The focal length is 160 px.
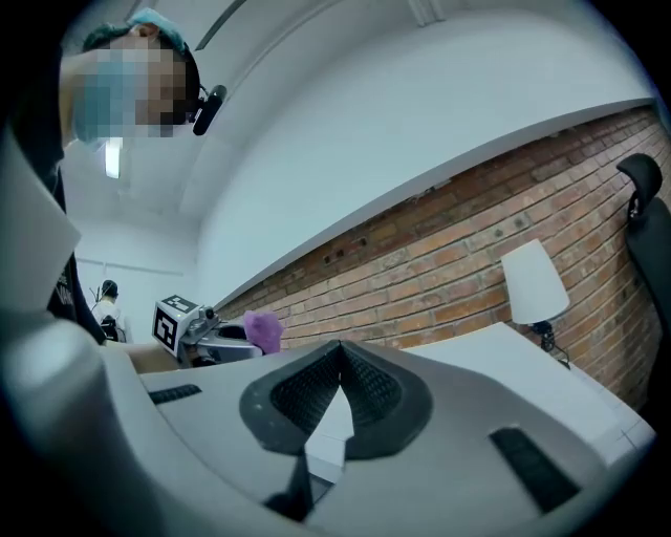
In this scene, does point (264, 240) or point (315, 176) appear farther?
point (264, 240)

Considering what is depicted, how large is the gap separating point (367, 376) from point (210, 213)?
269.7cm

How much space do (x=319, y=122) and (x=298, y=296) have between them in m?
0.975

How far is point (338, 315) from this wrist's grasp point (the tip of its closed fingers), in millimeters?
582

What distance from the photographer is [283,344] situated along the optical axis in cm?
84.6

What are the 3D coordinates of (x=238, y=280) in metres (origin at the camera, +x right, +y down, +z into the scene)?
(-0.677, 0.117, 0.974)

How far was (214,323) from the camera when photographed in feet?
0.762

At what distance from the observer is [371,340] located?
0.563m

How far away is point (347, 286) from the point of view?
65.5 cm

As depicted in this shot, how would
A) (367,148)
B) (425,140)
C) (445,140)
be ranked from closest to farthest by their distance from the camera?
(445,140) < (425,140) < (367,148)

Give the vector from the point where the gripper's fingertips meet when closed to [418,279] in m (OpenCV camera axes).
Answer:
(0.280, 0.002, 0.395)

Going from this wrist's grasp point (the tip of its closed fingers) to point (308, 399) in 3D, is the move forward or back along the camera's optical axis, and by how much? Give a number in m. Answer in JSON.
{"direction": "back", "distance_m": 0.041}

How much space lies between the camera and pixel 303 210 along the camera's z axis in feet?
2.170

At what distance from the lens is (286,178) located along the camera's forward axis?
781mm

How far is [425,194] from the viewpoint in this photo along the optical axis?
51.3 cm

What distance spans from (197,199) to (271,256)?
88.09 inches

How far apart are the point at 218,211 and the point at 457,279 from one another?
221.2 centimetres

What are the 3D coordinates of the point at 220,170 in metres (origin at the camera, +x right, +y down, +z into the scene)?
(-1.476, -1.170, 1.559)

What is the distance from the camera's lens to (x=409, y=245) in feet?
1.748

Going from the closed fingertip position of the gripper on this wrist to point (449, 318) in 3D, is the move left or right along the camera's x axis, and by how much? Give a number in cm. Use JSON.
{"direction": "right", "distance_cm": 35.9}

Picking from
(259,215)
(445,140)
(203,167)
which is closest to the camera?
(445,140)

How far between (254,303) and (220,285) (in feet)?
1.445

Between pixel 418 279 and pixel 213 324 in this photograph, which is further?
pixel 418 279

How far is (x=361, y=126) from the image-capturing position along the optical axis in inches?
21.35

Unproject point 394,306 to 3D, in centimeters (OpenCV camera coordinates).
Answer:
(20.1, 15.4, 53.5)

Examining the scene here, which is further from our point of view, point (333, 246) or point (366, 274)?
point (333, 246)

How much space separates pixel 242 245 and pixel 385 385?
116.4 centimetres
